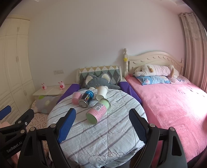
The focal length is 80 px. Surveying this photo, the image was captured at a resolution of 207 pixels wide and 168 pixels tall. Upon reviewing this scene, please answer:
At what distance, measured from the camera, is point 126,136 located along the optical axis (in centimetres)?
25.8

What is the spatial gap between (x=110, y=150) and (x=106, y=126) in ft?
0.37

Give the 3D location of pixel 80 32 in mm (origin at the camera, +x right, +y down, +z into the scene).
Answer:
(-381, -1005, 1122)

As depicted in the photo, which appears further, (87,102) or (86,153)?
(87,102)

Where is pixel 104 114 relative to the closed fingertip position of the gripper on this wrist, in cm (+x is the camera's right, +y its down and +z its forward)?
(1.3, 9.6, 26.4)

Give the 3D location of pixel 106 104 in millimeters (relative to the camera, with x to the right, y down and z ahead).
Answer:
(20, 80, 391)

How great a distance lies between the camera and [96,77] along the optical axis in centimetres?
115.7

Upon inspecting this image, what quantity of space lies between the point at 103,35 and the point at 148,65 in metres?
0.91

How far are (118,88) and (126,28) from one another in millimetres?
1087

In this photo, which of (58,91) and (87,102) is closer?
(87,102)

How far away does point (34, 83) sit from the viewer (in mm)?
1541

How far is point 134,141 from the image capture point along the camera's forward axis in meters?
0.23

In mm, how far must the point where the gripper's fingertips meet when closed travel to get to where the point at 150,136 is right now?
87

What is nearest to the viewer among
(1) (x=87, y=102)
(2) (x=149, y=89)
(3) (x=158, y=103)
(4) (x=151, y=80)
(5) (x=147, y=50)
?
(1) (x=87, y=102)

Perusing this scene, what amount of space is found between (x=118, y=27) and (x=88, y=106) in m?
1.37

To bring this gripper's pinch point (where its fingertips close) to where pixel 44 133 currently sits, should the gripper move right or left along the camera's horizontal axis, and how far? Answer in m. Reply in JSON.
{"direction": "left", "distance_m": 0.062}

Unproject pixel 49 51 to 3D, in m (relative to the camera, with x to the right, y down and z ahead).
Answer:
(-1.085, -0.763, 1.251)

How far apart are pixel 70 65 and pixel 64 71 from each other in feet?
0.59

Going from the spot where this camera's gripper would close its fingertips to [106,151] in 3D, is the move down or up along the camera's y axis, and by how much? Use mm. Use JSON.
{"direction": "down", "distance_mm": 180}

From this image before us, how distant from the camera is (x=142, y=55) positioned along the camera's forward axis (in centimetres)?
122.9

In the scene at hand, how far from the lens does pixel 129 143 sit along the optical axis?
230mm

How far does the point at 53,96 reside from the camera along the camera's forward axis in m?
1.17

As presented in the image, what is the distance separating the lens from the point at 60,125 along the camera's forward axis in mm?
71

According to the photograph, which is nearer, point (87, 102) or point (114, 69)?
point (87, 102)

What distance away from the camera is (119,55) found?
50.73 inches

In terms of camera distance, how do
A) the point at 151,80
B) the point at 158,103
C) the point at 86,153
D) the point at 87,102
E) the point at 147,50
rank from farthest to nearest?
the point at 147,50, the point at 151,80, the point at 158,103, the point at 87,102, the point at 86,153

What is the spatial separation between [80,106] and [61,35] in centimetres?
145.5
